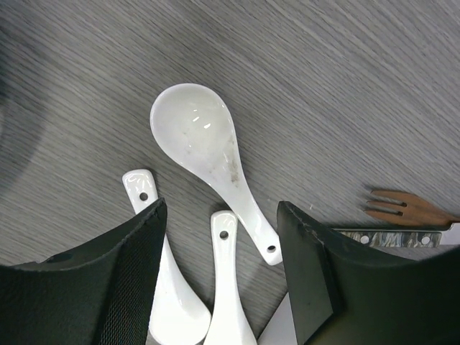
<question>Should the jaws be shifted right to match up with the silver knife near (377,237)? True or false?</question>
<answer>true</answer>
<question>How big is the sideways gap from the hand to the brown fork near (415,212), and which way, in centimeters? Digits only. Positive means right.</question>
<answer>+13.6</answer>
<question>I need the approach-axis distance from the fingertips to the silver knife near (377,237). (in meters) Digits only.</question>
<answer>0.008</answer>
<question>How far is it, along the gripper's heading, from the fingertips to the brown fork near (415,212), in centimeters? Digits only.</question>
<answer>2.4</answer>
